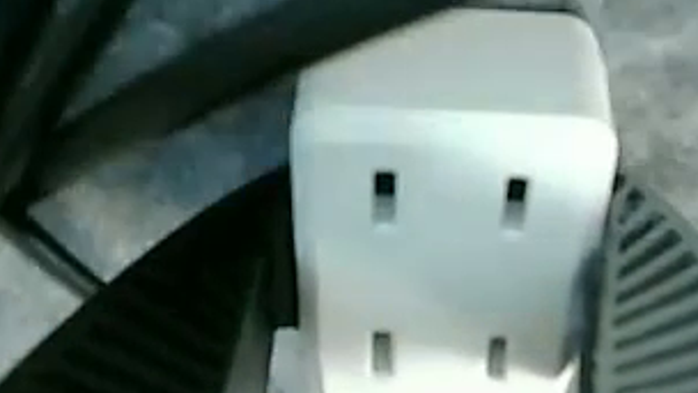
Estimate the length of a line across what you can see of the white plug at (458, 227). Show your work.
Actual size: about 3.5 cm
Endpoints: (295, 227), (602, 227)
Apparent size = 602 - 295 = 307 px
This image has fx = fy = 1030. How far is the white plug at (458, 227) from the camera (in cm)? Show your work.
Depth = focal length * actual size / apparent size = 1030 * 3.5 / 307 = 11.7 cm
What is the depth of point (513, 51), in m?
0.119
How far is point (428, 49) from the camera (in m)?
0.118
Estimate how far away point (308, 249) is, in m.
0.121
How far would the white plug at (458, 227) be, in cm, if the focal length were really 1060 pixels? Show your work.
Depth = focal length * actual size / apparent size = 1060 * 3.5 / 307 = 12.1 cm
